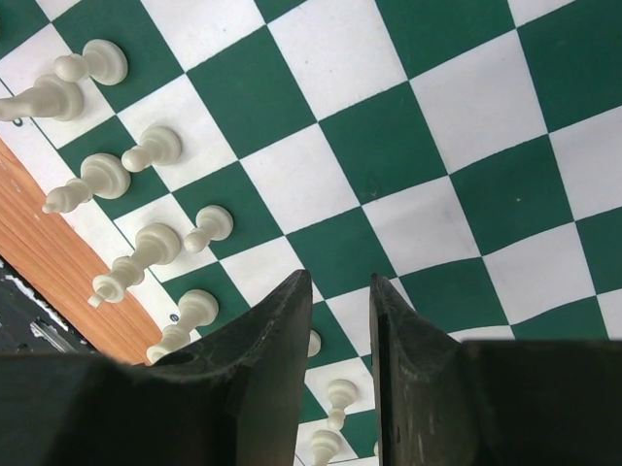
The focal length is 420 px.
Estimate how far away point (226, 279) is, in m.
0.20
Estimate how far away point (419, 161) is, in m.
0.16
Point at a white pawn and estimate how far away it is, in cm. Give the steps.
Location: (100, 63)
Edge pixels: (90, 75), (93, 40)
Size in pixels = √((93 − 90)² + (75 − 40)²) = 35 px
True size ≈ 1.3 cm
Depth = focal length × true size / size in pixels = 420 × 1.3 / 35 = 15.6 cm
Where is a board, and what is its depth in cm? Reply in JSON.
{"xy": [472, 148], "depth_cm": 15.1}
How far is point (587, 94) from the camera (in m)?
0.14
